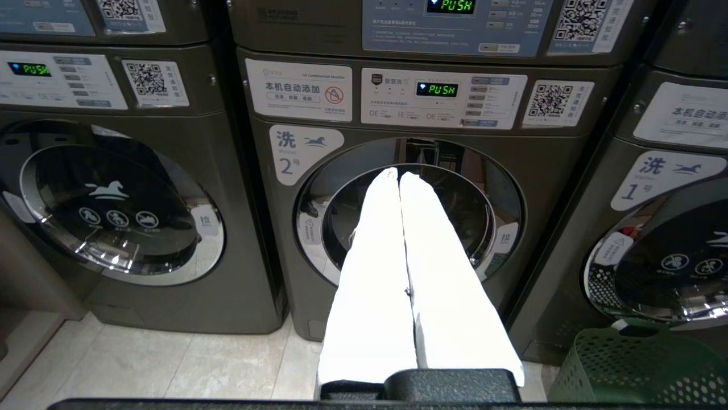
**To push the laundry basket at x=633, y=363 off the nearer of the photo's left and right edges, which side of it do I poke, right or left?**
left

**To move the laundry basket at x=633, y=363 toward the frame edge it is already nearest, should the wrist yaw left or right?**
left

